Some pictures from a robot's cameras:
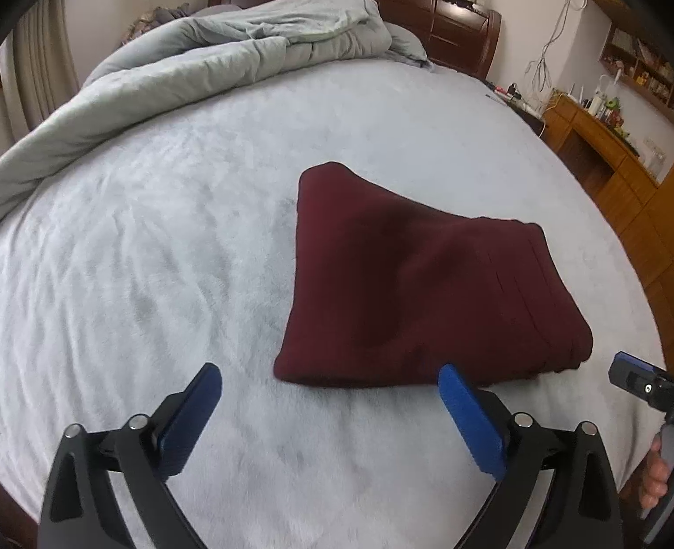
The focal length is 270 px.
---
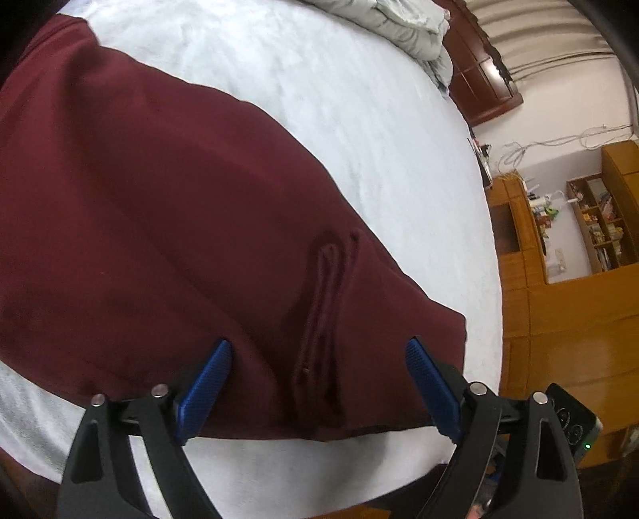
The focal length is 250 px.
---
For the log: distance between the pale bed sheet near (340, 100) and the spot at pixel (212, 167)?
roughly 255 millimeters
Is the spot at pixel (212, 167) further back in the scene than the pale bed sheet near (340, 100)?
no
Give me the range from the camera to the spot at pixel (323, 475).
Depth: 147 millimeters.
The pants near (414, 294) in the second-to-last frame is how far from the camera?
It's 195 millimeters away.
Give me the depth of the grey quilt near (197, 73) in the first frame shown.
426 millimeters from the camera.
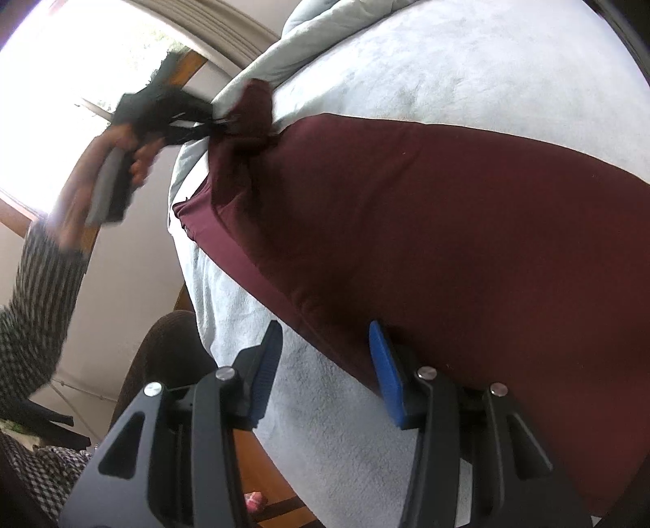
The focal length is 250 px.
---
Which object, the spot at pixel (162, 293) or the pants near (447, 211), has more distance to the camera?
The farther one is the spot at pixel (162, 293).
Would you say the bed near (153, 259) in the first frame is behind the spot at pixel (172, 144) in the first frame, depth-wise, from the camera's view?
no
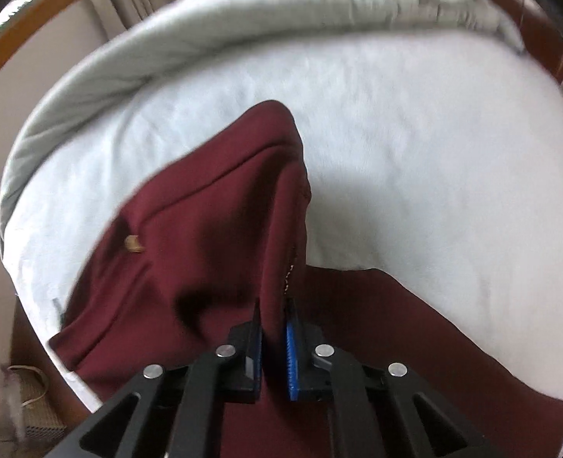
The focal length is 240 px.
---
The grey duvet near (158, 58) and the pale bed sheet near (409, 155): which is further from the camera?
the grey duvet
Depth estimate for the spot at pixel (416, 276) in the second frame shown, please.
Somewhere near 297 millimeters.
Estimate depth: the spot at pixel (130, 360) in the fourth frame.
The spot at pixel (130, 360) in the fourth frame sits about 143 millimeters away.
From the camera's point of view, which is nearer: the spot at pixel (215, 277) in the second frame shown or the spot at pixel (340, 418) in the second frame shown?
Looks like the spot at pixel (215, 277) in the second frame shown.
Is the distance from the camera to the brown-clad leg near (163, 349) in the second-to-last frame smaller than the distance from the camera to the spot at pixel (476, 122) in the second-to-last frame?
no
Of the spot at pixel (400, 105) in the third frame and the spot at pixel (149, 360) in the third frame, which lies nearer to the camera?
The spot at pixel (400, 105) in the third frame, it seems.
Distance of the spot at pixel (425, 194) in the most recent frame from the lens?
It's 224 millimeters away.
